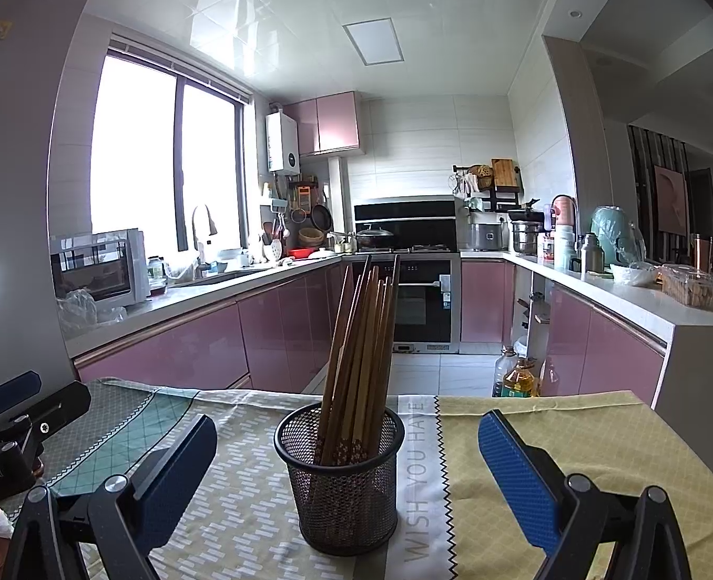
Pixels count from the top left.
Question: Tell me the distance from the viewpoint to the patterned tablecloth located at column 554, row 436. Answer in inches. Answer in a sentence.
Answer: The camera is 11.3 inches from the patterned tablecloth located at column 554, row 436.

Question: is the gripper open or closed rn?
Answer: open

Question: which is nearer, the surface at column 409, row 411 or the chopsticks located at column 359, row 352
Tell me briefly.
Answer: Should be the chopsticks located at column 359, row 352.

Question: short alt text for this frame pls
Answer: Robot gripper at a table in a pink kitchen

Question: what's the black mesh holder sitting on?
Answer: a patterned tablecloth

